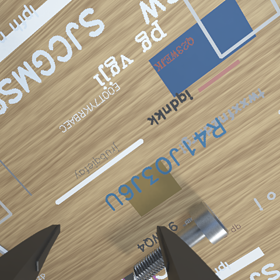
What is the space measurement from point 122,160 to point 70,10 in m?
0.15

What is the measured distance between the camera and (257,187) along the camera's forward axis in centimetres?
21.8

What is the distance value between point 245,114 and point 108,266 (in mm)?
234

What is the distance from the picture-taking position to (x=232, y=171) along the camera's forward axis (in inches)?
8.40

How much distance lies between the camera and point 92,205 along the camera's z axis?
0.21 metres

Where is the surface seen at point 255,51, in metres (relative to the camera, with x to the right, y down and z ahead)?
(0.113, -0.087, 0.192)

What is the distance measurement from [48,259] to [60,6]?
27.5 centimetres

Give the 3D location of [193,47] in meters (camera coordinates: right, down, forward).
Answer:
(0.052, -0.091, 0.188)

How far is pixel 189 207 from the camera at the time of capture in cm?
21.9

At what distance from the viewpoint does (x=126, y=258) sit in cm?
22.7

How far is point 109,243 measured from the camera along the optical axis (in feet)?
0.73

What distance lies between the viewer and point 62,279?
228 millimetres

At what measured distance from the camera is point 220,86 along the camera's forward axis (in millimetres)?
196

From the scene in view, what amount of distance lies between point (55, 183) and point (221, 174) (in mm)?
183

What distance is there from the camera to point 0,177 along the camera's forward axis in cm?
20.2

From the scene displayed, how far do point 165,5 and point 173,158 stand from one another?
0.15 metres

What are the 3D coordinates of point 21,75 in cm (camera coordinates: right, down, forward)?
(-11.8, -6.4, 18.5)
